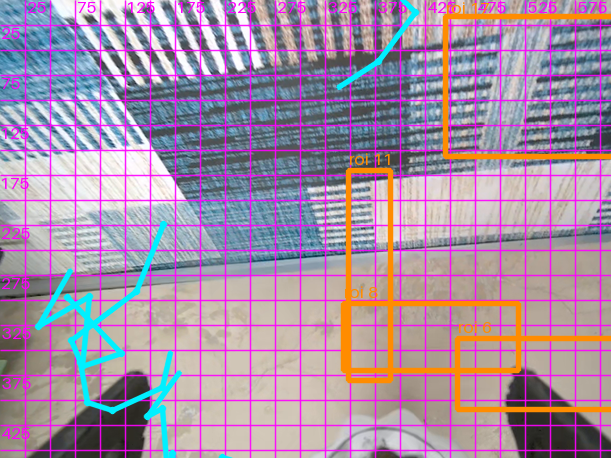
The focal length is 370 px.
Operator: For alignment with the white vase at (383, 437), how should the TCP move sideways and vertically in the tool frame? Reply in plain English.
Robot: I'd say 2cm to the right and 6cm down.
